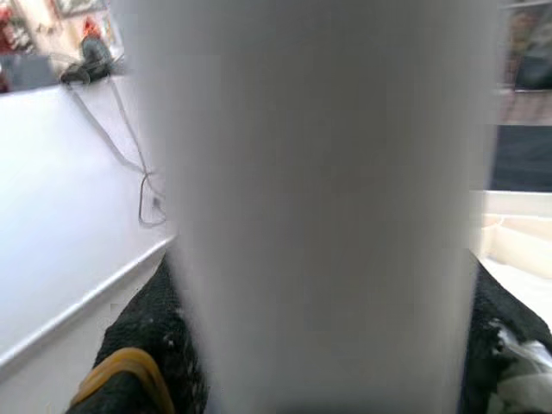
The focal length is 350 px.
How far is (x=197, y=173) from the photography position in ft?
0.205

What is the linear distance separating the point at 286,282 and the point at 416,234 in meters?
0.025

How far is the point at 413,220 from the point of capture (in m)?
0.061

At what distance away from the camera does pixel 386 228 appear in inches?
2.41

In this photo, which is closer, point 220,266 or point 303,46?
point 303,46

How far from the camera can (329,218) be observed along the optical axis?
60 mm

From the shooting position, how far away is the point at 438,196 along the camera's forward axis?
0.200 ft

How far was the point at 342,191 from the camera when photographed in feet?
0.190

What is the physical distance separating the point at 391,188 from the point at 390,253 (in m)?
0.013

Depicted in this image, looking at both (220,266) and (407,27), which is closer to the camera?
(407,27)

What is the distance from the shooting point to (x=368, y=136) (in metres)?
0.054

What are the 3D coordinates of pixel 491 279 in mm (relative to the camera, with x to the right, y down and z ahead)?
(49, 18, 80)

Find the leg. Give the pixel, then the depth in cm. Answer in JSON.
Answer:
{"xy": [319, 198], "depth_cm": 5.9}

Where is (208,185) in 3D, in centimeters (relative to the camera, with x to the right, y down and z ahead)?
(-1.2, -0.3, 6.2)

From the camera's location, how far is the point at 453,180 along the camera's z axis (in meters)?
0.061
